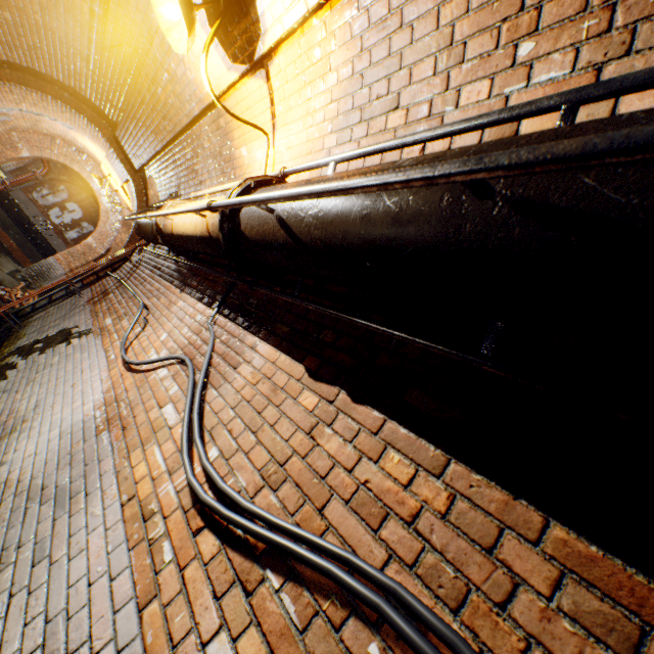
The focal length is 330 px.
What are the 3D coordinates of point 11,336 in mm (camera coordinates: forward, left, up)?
(6500, 6266, -193)

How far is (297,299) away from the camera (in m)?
1.60

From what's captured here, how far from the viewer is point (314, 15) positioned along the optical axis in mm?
2129

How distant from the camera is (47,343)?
16.3ft

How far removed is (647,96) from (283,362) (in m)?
1.90

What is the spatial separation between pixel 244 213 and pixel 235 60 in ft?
6.68

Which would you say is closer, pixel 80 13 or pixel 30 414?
pixel 30 414

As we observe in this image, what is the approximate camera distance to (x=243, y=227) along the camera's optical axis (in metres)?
1.75

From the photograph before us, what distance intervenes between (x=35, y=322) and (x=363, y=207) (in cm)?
853

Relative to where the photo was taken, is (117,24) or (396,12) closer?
(396,12)

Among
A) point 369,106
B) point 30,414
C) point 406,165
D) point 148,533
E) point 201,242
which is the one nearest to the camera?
point 406,165

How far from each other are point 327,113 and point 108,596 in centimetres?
295

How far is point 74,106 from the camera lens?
729 centimetres

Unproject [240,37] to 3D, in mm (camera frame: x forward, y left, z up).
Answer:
(2609, 689, 2312)

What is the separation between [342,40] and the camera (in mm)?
2045

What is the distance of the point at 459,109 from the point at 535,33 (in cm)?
35

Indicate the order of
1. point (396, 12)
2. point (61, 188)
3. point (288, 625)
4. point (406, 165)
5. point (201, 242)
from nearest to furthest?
1. point (406, 165)
2. point (288, 625)
3. point (396, 12)
4. point (201, 242)
5. point (61, 188)

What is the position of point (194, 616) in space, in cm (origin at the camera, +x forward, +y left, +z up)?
(119, 48, -105)

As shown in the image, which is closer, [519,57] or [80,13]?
[519,57]

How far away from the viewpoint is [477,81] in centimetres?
147

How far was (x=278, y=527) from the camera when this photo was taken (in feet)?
4.07

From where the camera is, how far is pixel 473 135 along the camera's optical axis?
1.50m

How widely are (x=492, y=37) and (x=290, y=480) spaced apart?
211 centimetres
